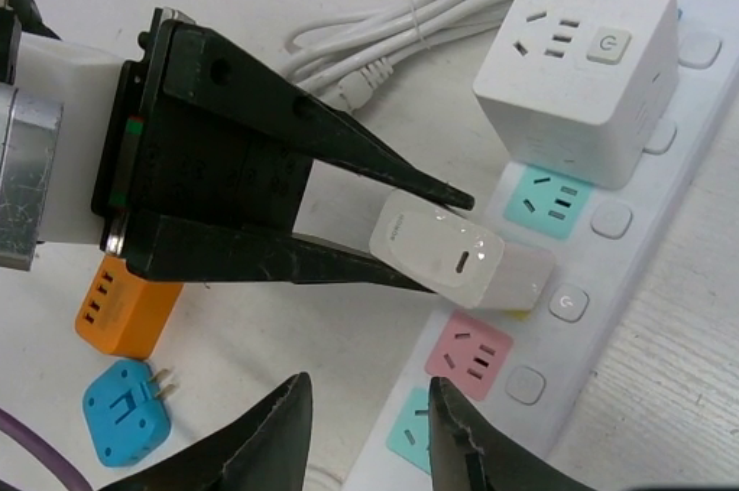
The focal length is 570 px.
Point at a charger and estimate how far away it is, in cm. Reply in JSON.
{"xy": [576, 81], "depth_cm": 20.8}
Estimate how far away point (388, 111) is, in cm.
34.9
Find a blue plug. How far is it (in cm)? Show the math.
Pixel: (126, 416)
Endpoints: (118, 362), (134, 464)
Apparent size = sqrt((134 - 118)^2 + (464 - 362)^2) = 103 px
True size ≈ 7.1 cm
Depth = focal length * true size / apparent size = 570 * 7.1 / 103 = 39.3 cm
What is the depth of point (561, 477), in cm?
8.5
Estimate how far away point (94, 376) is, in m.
0.423
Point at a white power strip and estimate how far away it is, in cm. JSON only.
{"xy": [522, 368], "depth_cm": 25.8}
